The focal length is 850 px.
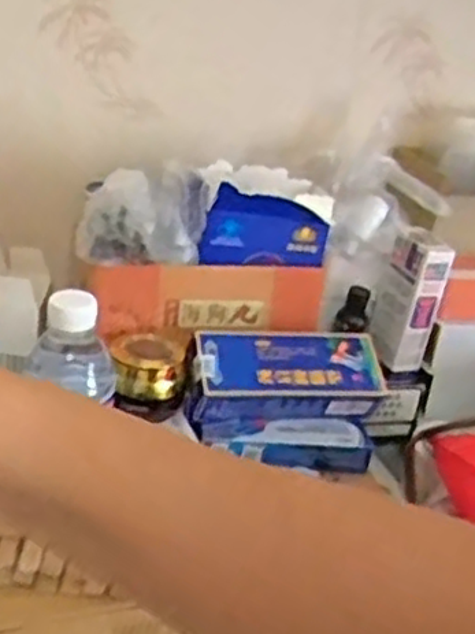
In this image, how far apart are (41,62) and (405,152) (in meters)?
0.360

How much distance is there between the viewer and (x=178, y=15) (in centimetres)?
77.7

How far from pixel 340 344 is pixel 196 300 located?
4.92 inches

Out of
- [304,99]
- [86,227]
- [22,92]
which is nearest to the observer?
[86,227]

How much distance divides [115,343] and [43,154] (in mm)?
202

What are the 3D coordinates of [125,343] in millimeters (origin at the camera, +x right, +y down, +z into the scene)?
(-90, 21, 683)

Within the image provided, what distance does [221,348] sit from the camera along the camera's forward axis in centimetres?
67.8

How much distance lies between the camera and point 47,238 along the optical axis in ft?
2.599

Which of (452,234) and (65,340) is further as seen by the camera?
(452,234)

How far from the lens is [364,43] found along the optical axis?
2.696ft

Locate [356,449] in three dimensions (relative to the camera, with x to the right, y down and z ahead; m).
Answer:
(0.096, 0.107, 0.694)

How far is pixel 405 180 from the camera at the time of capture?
0.780 metres

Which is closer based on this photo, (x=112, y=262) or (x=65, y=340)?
(x=65, y=340)

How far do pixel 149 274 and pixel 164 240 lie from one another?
3.2 cm

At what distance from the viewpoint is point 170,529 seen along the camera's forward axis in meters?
0.292

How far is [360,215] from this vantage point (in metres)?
0.794

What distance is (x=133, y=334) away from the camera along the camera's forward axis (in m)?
0.693

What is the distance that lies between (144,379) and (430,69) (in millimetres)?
425

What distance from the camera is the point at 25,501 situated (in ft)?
0.928

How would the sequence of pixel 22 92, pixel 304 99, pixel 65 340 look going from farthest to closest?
pixel 304 99 > pixel 22 92 > pixel 65 340

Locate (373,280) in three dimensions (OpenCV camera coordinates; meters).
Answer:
(0.126, -0.035, 0.799)

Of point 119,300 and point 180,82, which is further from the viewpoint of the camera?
point 180,82

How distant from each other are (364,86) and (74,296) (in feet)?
1.377
